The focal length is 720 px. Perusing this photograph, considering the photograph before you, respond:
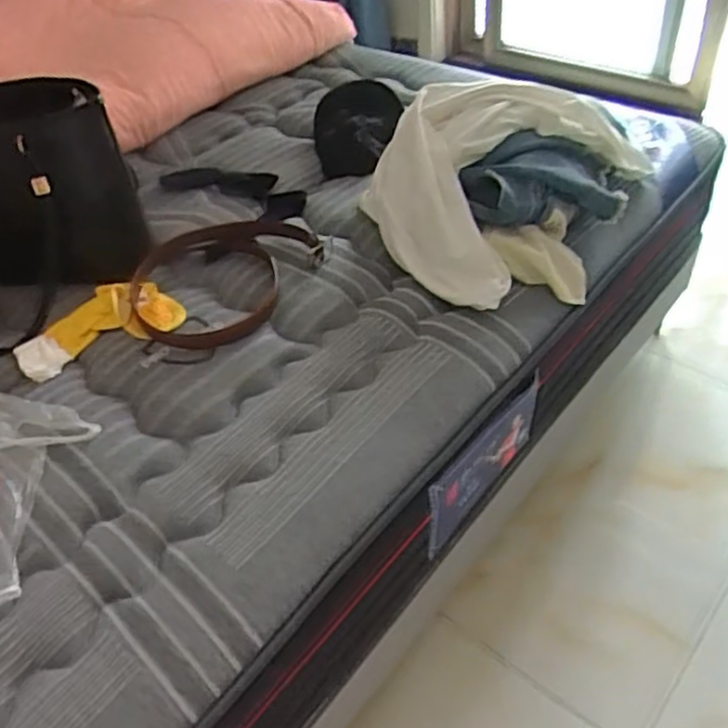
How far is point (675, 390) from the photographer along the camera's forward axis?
1413 millimetres

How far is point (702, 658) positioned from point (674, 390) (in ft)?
1.650

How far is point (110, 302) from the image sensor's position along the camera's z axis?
1045 mm

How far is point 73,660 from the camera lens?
69.2 cm

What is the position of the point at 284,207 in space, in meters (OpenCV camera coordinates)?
(-0.134, -0.264, 1.211)

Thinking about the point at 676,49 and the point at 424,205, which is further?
the point at 676,49

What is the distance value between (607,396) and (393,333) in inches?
25.62

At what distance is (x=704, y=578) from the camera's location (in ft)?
3.992

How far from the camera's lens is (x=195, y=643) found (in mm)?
679

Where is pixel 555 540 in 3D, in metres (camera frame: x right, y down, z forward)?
(0.338, 0.312, 1.267)

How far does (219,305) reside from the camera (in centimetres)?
105.2

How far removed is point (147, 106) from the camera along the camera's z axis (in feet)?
4.636

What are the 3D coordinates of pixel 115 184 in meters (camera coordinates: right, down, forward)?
(-0.349, -0.252, 1.010)

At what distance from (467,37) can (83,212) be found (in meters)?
1.859

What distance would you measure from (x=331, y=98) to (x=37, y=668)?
1.057 metres

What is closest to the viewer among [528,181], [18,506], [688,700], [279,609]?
[279,609]

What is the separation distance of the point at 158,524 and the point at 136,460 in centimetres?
10.4

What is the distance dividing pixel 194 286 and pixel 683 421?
3.109 feet

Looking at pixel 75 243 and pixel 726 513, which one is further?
pixel 726 513

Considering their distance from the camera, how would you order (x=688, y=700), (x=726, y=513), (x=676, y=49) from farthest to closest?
(x=676, y=49), (x=726, y=513), (x=688, y=700)

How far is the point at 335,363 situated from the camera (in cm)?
94.2

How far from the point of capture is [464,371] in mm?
899

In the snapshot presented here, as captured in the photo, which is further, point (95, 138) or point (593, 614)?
point (593, 614)
